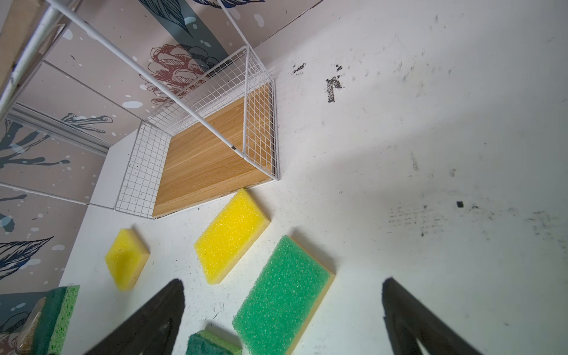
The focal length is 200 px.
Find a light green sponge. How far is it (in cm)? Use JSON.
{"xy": [282, 295], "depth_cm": 21.6}
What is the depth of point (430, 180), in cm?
20.3
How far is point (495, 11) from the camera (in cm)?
22.9
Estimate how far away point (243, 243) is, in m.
0.269
